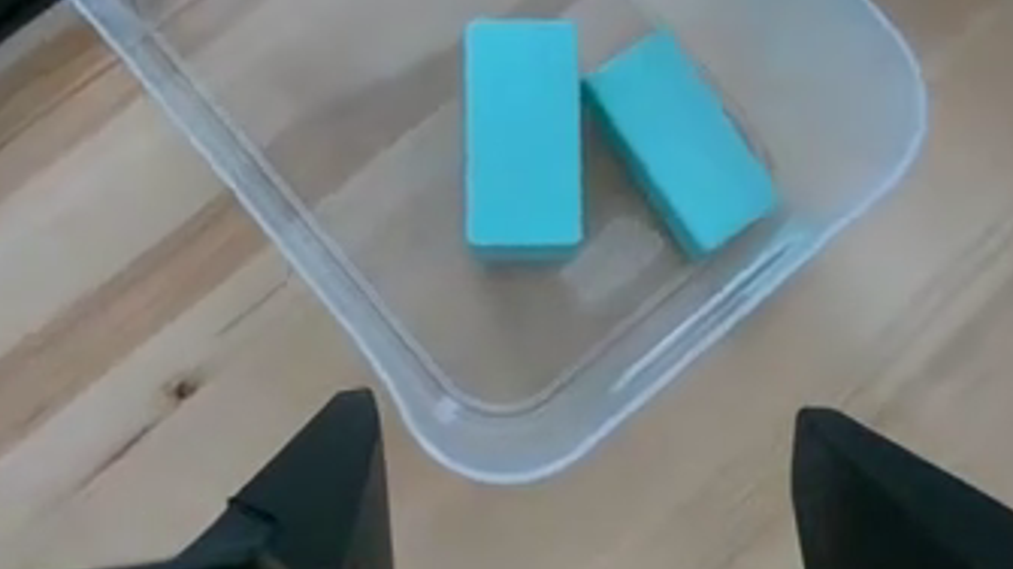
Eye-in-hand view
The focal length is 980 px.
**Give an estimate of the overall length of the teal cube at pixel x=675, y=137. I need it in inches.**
My estimate is 2.4 inches.

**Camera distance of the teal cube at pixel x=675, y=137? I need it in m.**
Estimated at 0.276 metres.

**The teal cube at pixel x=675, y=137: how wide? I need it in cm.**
I'd put it at 3.1 centimetres.

